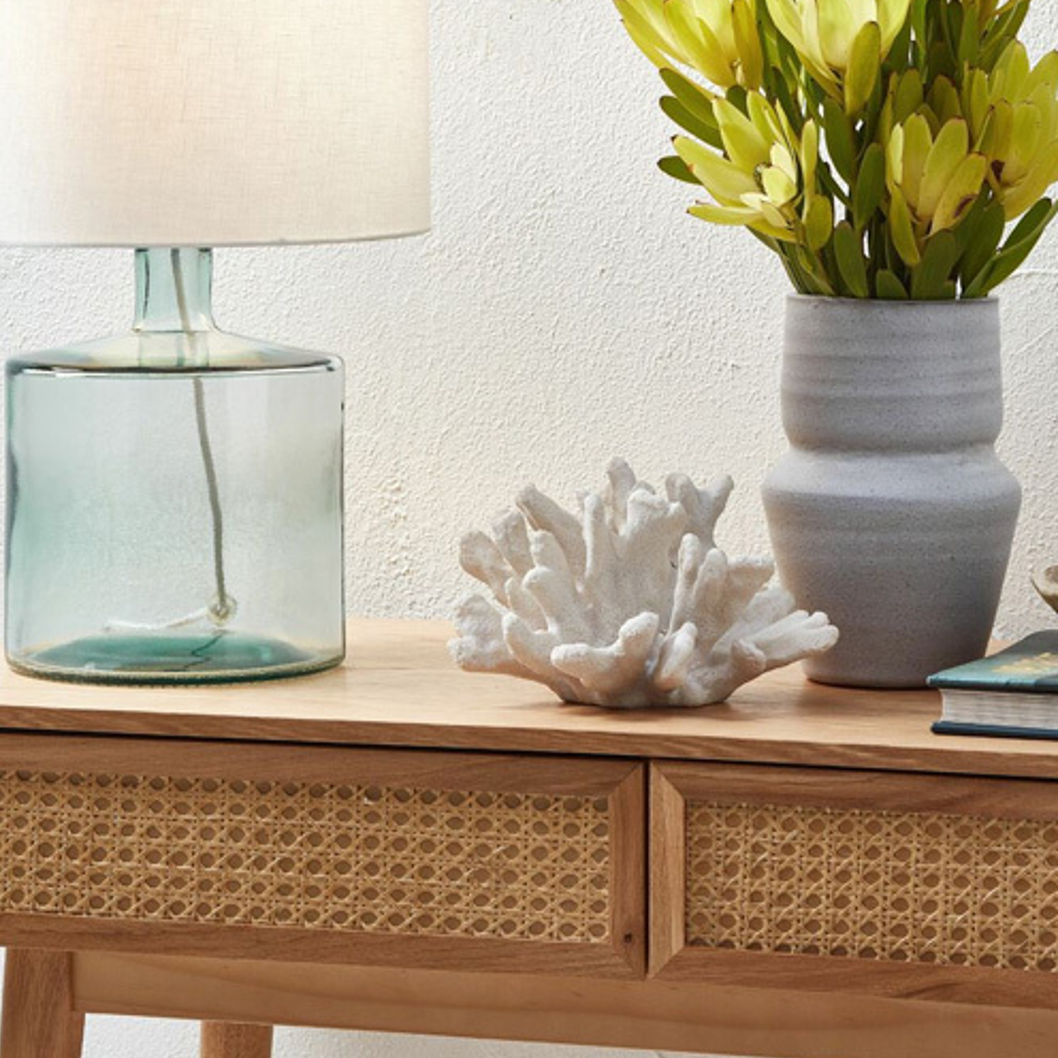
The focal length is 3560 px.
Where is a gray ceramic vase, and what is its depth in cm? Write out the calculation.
Location: (892, 483)
Edge pixels: (888, 303), (901, 687)
Apparent size = √((901 − 888)² + (687 − 303)²) = 384 px
True size ≈ 23.7 cm
Depth = focal length × true size / apparent size = 3560 × 23.7 / 384 = 219.7 cm
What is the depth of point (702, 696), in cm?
211.2
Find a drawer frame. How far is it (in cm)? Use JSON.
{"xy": [244, 768], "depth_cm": 210.5}
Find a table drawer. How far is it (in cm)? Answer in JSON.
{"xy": [233, 847], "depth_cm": 211.7}
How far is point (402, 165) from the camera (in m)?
2.210
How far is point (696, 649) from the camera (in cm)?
210.7
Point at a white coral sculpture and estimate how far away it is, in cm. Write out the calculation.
Location: (626, 600)
Edge pixels: (463, 566), (835, 630)
Apparent size = √((835 − 463)² + (630 − 566)²) = 377 px
True size ≈ 22.3 cm
Depth = focal length × true size / apparent size = 3560 × 22.3 / 377 = 210.6 cm
